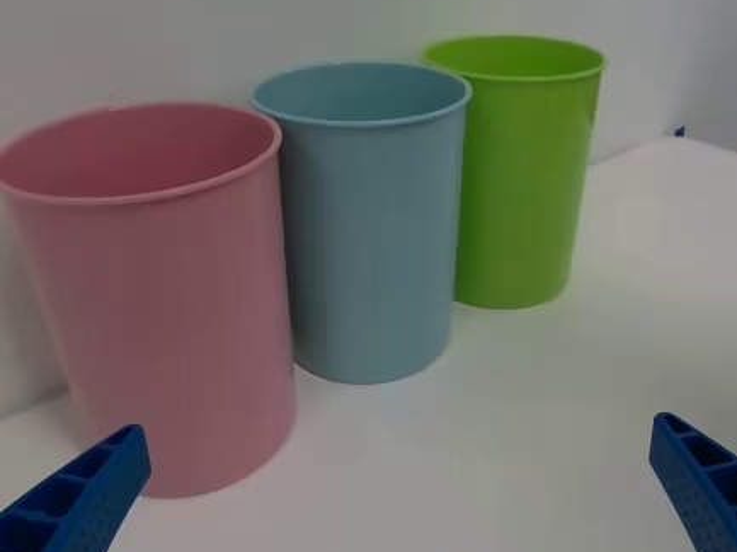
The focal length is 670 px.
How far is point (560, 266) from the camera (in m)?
0.641
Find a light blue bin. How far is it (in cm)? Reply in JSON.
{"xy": [370, 184], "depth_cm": 45.1}
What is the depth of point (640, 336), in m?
0.600
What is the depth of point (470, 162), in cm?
56.5
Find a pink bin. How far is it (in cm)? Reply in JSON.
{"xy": [157, 268], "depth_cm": 35.7}
